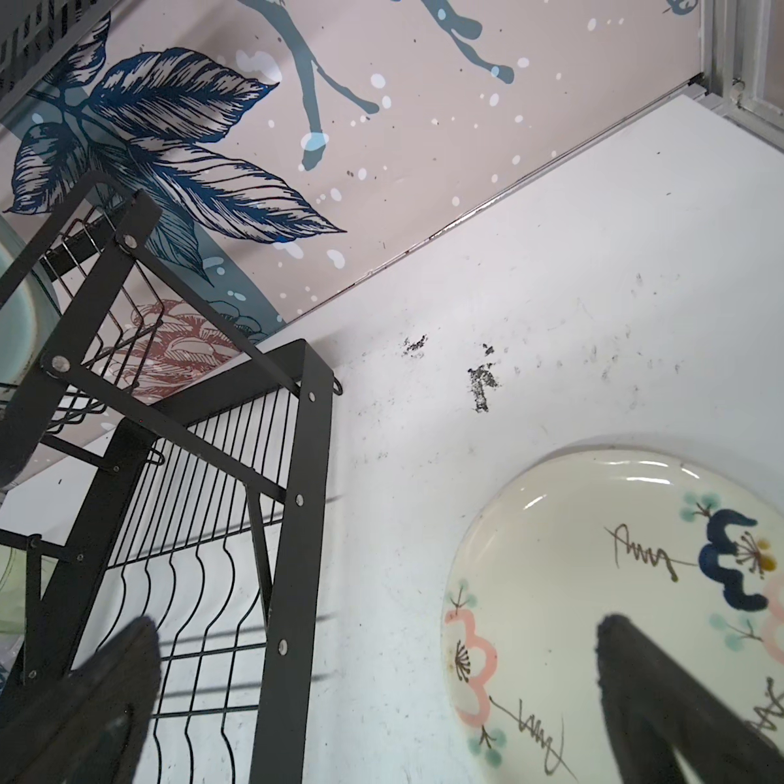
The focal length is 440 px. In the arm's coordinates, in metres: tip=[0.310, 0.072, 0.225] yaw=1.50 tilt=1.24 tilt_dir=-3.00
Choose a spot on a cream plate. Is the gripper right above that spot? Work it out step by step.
Cream plate: at (622, 532)
Going straight down, the gripper lands at: (574, 725)
Gap right in the picture ≈ 0.052 m
Gap up in the picture ≈ 0.084 m
Picture right, in the arm's axes = (cos(yaw), sin(yaw)) = (cos(1.50), sin(1.50)) = (0.071, 0.997)
Picture up, in the arm's axes = (-sin(yaw), cos(yaw)) = (-0.997, 0.071)
Move = gap right · picture right + gap up · picture up = 0.052 · (0.071, 0.997) + 0.084 · (-0.997, 0.071) = (-0.080, 0.058) m
Goal = tip + move = (0.310, 0.072) + (-0.080, 0.058) = (0.230, 0.130) m
Length of the move = √((-0.080)² + 0.058²) = 0.099 m
Lined up (within 0.02 m)? 0.099 ≥ 0.02, so no
